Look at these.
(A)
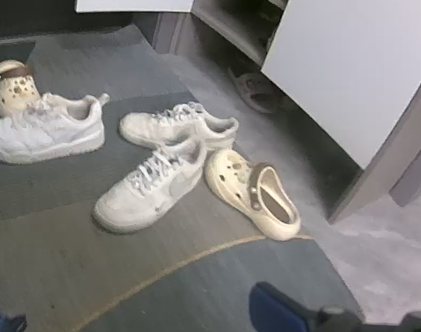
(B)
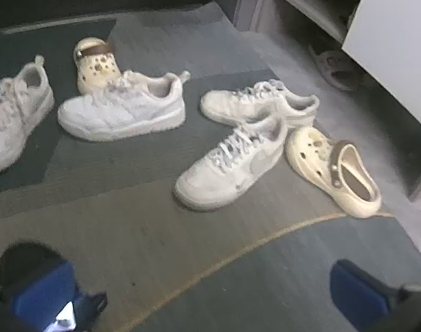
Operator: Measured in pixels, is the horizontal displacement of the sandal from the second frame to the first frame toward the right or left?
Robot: Left.
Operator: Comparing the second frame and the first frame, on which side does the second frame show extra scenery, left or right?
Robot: Left.
